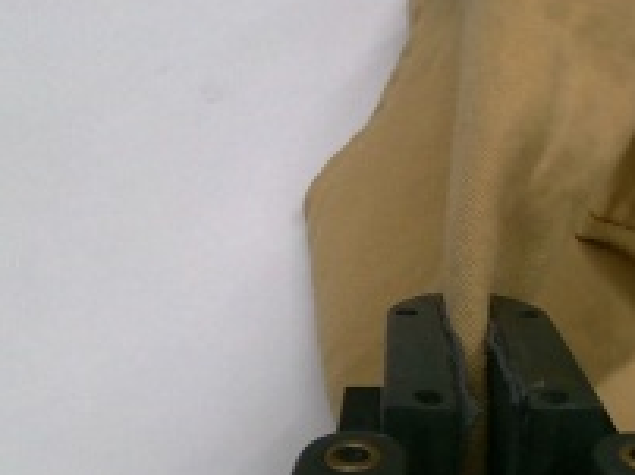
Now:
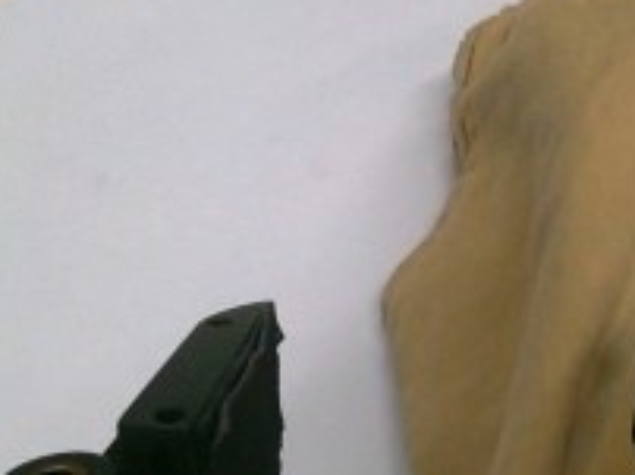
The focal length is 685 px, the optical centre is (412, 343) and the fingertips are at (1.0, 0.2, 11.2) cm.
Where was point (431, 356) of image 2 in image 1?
[353, 244]
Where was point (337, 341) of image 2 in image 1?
[251, 254]
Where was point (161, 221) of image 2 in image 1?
[46, 165]
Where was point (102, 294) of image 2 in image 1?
out of view
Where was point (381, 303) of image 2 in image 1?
[306, 198]
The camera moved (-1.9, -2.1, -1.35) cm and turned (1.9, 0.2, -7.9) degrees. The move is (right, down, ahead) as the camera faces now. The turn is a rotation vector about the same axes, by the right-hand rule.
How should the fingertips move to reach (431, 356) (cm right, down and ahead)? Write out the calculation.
Match in image 1: (353, 244)
Lens distortion: small
Without the rotation = (353, 244) rotated by (-1.9, -0.2, 7.9) degrees = (363, 260)
Disparity in y = 260 - 356 = -96 px
Pixels from centre = 260 - 343 = -83 px
Depth = (focal length * move down - pixels from centre * move ahead) / disparity = (685 * (-2.1) - (-83) * (-1.35)) / (-96) = (-1438.5 - 112.05) / (-96) = -1550.55 / (-96) = 16.2 cm
Right of the camera = (x - centre x) * depth / focal length = (431 - 412) * 16.2 / 685 = 0.4 cm
Down from the camera = (y - centre y) * depth / focal length = (356 - 343) * 16.2 / 685 = 0.3 cm
Offset = (right, down, depth) - fingertips = (0.4, 0.3, 16.2) - (1.0, 0.2, 11.2) = (-0.6, 0.1, 5.0) cm
Between the fingers? no
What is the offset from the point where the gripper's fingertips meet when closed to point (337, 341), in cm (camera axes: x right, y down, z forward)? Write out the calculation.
Match in image 1: (251, 254)
Lens distortion: small
Without the rotation = (251, 254) rotated by (-1.9, -0.2, 7.9) degrees = (261, 256)
Disparity in y = 256 - 341 = -85 px
Pixels from centre = 256 - 343 = -87 px
Depth = (focal length * move down - pixels from centre * move ahead) / disparity = (685 * (-2.1) - (-87) * (-1.35)) / (-85) = (-1438.5 - 117.45) / (-85) = -1555.95 / (-85) = 18.3 cm
Right of the camera = (x - centre x) * depth / focal length = (337 - 412) * 18.3 / 685 = -2.0 cm
Down from the camera = (y - centre y) * depth / focal length = (341 - 343) * 18.3 / 685 = -0.1 cm
Offset = (right, down, depth) - fingertips = (-2.0, -0.1, 18.3) - (1.0, 0.2, 11.2) = (-3.0, -0.3, 7.1) cm
Between the fingers? no
